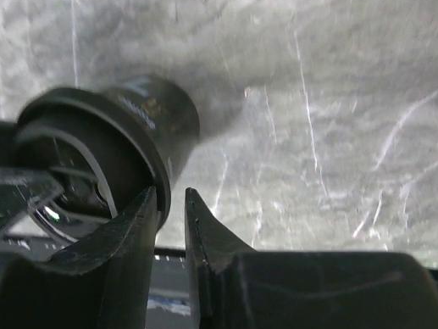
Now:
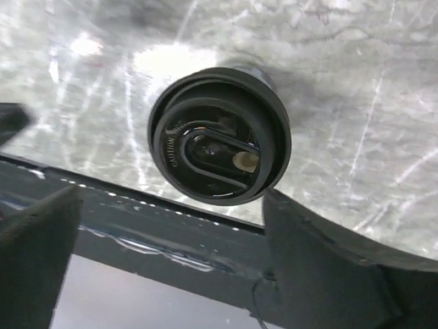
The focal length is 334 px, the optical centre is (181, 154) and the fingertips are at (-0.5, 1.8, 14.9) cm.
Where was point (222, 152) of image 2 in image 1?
[80, 187]
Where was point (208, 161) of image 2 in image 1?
[75, 200]
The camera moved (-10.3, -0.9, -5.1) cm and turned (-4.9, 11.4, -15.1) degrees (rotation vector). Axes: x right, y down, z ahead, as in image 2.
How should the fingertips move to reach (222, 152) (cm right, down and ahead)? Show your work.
In image 1: (80, 187)
Lens distortion: small
Corrected for the turn = (80, 187) rotated by (4.9, -11.4, 15.1) degrees = (1, 121)
Parallax in x = 1 - 222 = -221 px
Pixels from centre = 1 - 181 = -180 px
Depth = (focal length * move right - pixels from centre * move ahead) / parallax = (334 * (-10.3) - (-180) * (-5.1)) / (-221) = (-3440.2 - 918) / (-221) = -4358.2 / (-221) = 19.7 cm
Right of the camera = (x - centre x) * depth / focal length = (222 - 181) * 19.7 / 334 = 2.4 cm
Down from the camera = (y - centre y) * depth / focal length = (152 - 154) * 19.7 / 334 = -0.1 cm
From the fingertips = (right, down, depth) - fingertips = (2.4, -0.1, 19.7) - (-0.5, 1.8, 14.9) = (2.9, -1.9, 4.8) cm
Between the fingers? no
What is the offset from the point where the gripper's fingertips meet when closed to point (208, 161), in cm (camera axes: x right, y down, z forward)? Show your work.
In image 1: (75, 200)
Lens distortion: small
Corrected for the turn = (75, 200) rotated by (4.9, -11.4, 15.1) degrees = (-8, 133)
Parallax in x = -8 - 208 = -216 px
Pixels from centre = -8 - 181 = -189 px
Depth = (focal length * move right - pixels from centre * move ahead) / parallax = (334 * (-10.3) - (-189) * (-5.1)) / (-216) = (-3440.2 - 963.9) / (-216) = -4404.1 / (-216) = 20.4 cm
Right of the camera = (x - centre x) * depth / focal length = (208 - 181) * 20.4 / 334 = 1.6 cm
Down from the camera = (y - centre y) * depth / focal length = (161 - 154) * 20.4 / 334 = 0.4 cm
From the fingertips = (right, down, depth) - fingertips = (1.6, 0.4, 20.4) - (-0.5, 1.8, 14.9) = (2.1, -1.4, 5.5) cm
Between the fingers? no
